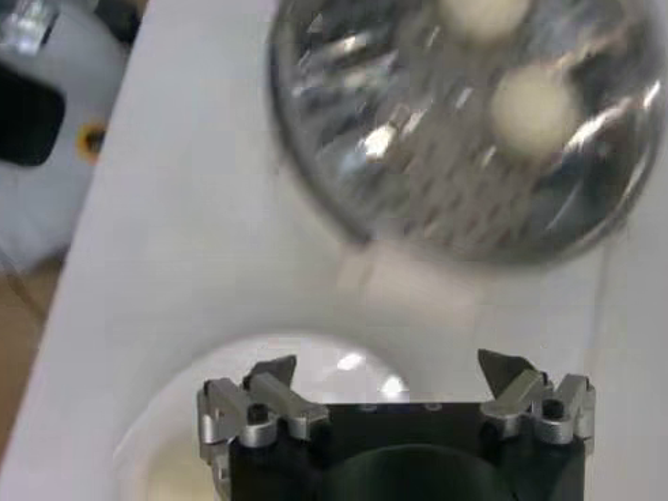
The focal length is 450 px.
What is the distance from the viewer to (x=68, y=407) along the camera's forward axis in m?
0.419

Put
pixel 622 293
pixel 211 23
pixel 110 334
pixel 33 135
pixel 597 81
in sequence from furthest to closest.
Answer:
pixel 33 135 > pixel 622 293 > pixel 211 23 > pixel 110 334 > pixel 597 81

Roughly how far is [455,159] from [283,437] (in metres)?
0.271

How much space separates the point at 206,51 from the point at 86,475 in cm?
42.2

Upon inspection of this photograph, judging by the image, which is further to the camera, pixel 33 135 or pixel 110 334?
pixel 33 135

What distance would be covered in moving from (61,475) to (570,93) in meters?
0.549

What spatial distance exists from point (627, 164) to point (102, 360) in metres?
0.482

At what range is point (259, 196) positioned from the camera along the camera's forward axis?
0.471 m

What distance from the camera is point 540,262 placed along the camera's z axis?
29.0cm

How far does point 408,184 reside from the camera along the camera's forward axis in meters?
0.346

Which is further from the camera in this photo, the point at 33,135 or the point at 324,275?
the point at 33,135

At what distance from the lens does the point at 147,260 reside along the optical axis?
44.4 cm

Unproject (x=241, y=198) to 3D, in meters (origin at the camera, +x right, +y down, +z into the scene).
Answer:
(-0.093, -0.053, 0.467)

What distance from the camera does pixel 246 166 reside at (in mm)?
472

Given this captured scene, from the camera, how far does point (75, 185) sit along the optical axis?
92.4 centimetres

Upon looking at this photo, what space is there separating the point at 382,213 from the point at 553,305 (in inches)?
12.37

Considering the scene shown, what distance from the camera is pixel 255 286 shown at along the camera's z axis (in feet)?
1.513

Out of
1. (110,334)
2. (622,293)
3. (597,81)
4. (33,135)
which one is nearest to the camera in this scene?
(597,81)

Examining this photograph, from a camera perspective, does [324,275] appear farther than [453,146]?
Yes

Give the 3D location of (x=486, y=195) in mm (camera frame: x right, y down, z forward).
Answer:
(124, -45, 357)

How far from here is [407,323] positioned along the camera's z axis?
1.607 feet

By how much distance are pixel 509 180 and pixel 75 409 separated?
1.419 feet

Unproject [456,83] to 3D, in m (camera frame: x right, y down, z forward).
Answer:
(0.101, -0.136, 0.362)
